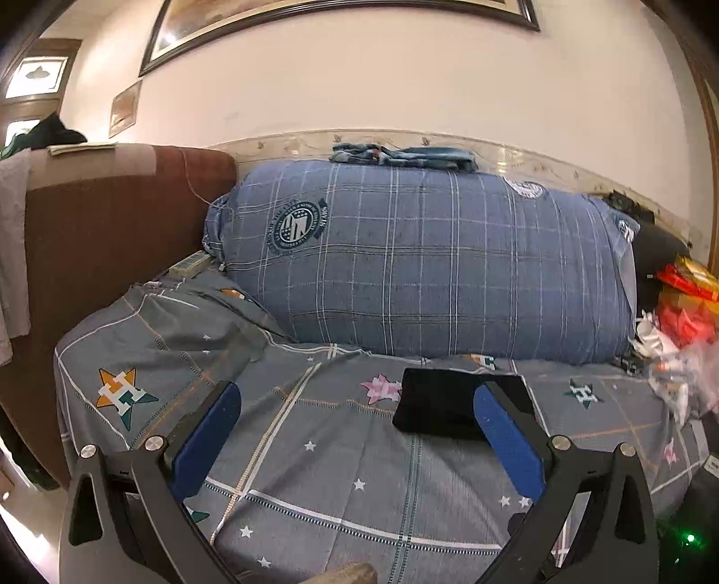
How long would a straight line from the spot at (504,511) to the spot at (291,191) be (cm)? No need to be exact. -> About 80 cm.
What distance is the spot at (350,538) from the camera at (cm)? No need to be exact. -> About 24 cm.
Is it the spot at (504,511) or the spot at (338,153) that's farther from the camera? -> The spot at (338,153).
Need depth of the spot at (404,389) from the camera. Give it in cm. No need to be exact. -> About 43 cm.
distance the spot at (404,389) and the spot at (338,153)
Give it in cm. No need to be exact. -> About 62 cm.
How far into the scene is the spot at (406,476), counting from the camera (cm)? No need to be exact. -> About 32 cm.
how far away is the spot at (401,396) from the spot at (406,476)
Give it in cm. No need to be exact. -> About 13 cm.
